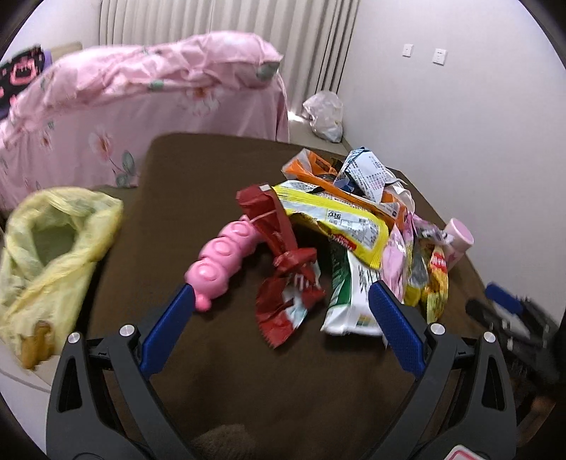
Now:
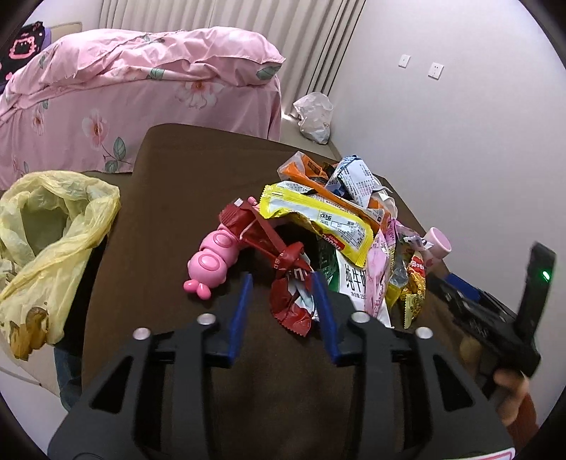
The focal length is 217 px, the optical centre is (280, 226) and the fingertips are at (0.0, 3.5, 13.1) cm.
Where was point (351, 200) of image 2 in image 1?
[362, 195]
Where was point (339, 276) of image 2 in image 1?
[351, 280]
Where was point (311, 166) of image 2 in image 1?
[319, 163]
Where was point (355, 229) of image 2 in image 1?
[367, 226]
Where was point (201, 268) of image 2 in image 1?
[199, 278]
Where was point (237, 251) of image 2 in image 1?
[240, 259]
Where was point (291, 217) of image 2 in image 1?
[296, 219]
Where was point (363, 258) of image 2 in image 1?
[378, 258]
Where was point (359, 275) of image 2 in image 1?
[375, 277]
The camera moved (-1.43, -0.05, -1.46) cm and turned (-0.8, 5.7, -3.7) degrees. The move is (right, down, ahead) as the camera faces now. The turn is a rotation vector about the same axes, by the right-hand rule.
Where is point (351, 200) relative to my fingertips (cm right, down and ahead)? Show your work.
Match in image 1: (362, 195)
Lens distortion: too large to triangulate
Estimated depth ~ 23.9 cm
Right of the camera ~ 8.1 cm
Down from the camera ~ -2.9 cm
From the fingertips = (right, down, depth) - fingertips = (8.1, -2.9, 23.9) - (0.0, 3.5, 13.1) = (8.1, -6.4, 10.8) cm
If I closed now, would that point be between the fingertips? no
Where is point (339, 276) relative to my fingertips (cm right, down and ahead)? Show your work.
Match in image 1: (351, 280)
Lens distortion: too large to triangulate
Estimated depth ~ 17.6 cm
Right of the camera ~ 5.0 cm
Down from the camera ~ 4.3 cm
From the fingertips = (right, down, depth) - fingertips = (5.0, 4.3, 17.6) - (0.0, 3.5, 13.1) = (5.0, 0.8, 4.5) cm
If I closed now, would that point be between the fingertips? no
